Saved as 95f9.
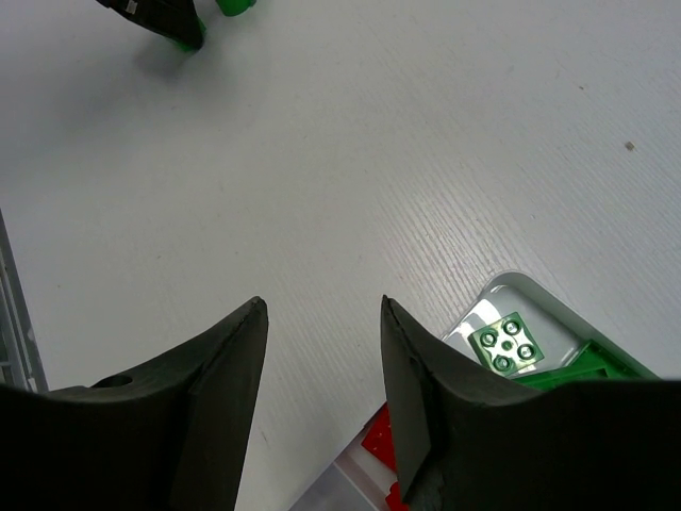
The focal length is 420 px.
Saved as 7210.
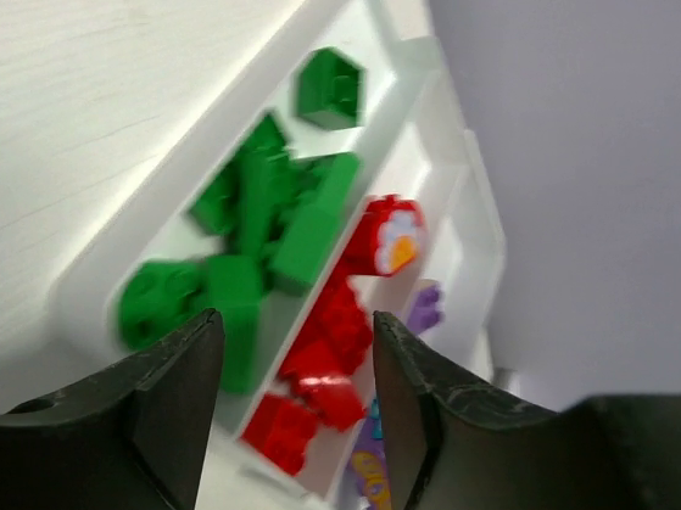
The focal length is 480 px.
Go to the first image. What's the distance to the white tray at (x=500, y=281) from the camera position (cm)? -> Around 27.8 cm.
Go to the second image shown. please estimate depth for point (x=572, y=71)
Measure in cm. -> Estimated at 41.4 cm.
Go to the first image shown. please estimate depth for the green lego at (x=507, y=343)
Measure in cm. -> Maybe 26.1 cm.
